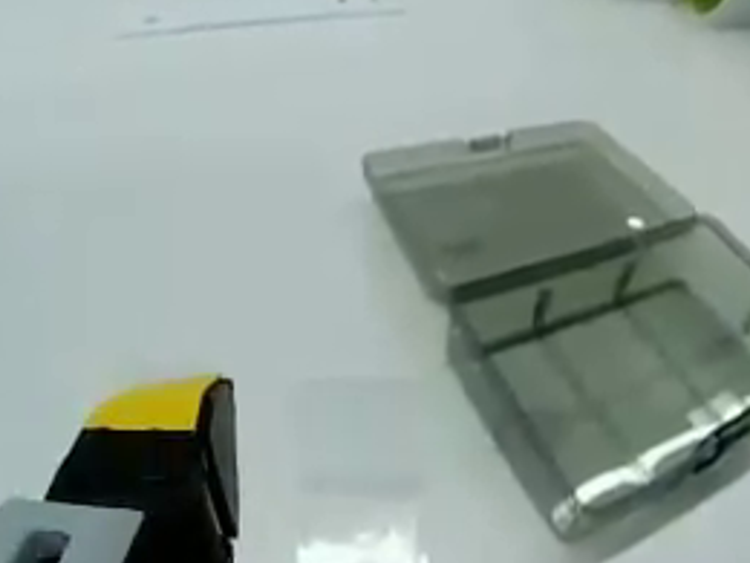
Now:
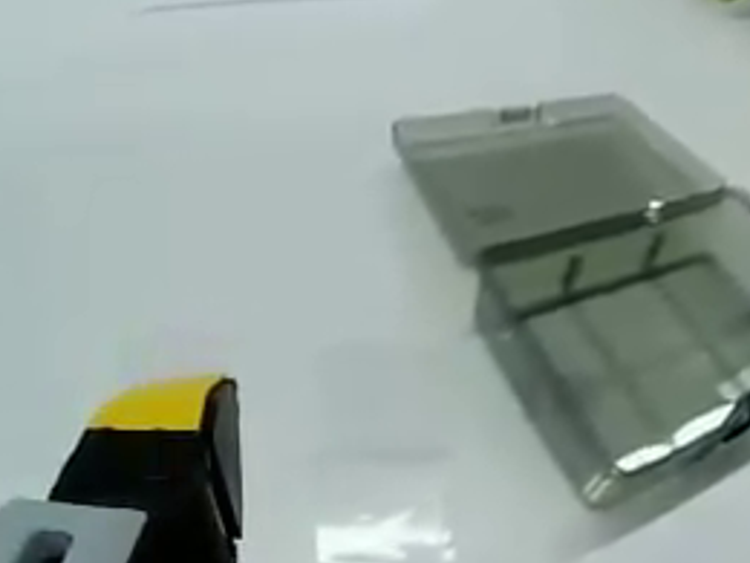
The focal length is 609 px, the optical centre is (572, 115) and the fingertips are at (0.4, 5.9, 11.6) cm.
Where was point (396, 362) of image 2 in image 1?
[370, 395]
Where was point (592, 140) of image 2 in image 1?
[561, 166]
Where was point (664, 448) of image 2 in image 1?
[636, 477]
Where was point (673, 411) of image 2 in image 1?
[644, 439]
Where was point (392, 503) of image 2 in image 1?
[369, 532]
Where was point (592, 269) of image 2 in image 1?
[562, 301]
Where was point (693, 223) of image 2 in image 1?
[664, 251]
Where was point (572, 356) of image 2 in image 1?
[542, 391]
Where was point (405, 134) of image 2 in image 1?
[375, 166]
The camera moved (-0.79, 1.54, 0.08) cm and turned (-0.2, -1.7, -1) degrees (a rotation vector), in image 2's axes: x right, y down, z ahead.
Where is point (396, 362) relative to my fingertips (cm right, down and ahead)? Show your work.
Same point in image 1: (370, 395)
Lens distortion: too large to triangulate
Depth by eye ≈ 24.2 cm
Right of the camera ≈ -7.6 cm
Down from the camera ≈ 10.8 cm
From the fingertips = (right, down, depth) − fingertips = (-7.6, 10.8, 24.2) − (0.4, 5.9, 11.6) = (-8.0, 4.9, 12.6) cm
Between the fingers? no
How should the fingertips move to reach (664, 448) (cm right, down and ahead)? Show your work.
Same point in image 1: (636, 477)
Lens distortion: too large to triangulate
Depth by eye ≈ 18.8 cm
Right of the camera ≈ 3.2 cm
Down from the camera ≈ 11.7 cm
From the fingertips = (right, down, depth) − fingertips = (3.2, 11.7, 18.8) − (0.4, 5.9, 11.6) = (2.8, 5.8, 7.2) cm
Between the fingers? no
